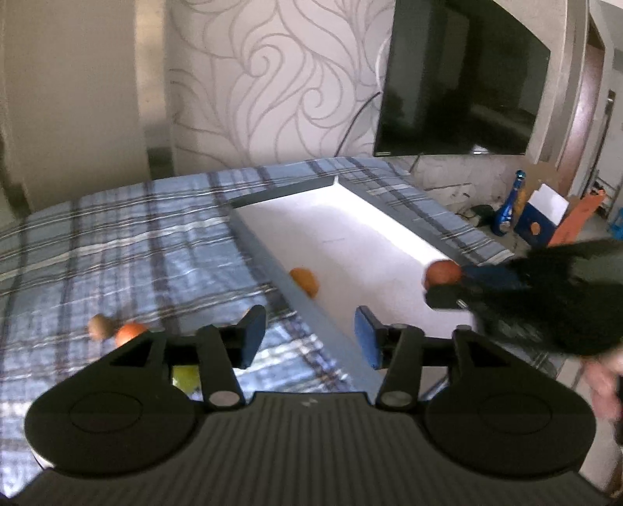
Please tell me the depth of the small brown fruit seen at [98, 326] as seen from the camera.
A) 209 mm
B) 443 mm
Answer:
A
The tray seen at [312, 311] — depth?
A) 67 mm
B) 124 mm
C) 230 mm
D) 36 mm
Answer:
C
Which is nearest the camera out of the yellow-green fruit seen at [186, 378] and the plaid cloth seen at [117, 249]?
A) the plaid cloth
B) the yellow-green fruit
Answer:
B
